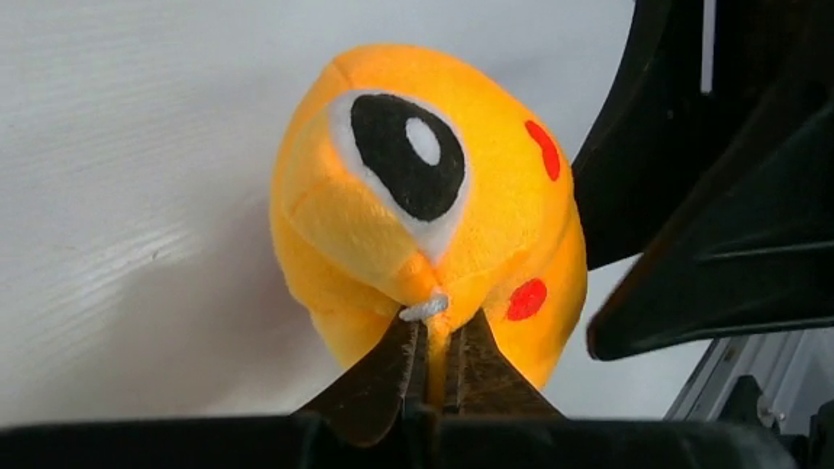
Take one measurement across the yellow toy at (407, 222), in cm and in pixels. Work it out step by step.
Actual span ≈ 7.2 cm
Edge pixels: (273, 242), (573, 199)
Span in the image = √((573 - 273)² + (242 - 199)²) = 303 px
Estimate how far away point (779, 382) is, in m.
0.569
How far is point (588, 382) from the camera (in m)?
0.393
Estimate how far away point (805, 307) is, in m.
0.155
